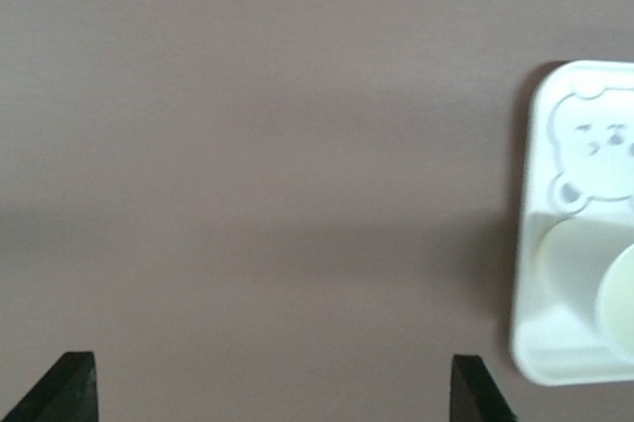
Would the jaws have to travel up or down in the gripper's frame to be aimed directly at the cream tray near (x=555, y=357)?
Move the gripper down.
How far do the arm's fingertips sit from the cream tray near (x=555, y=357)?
It's 31.6 centimetres.
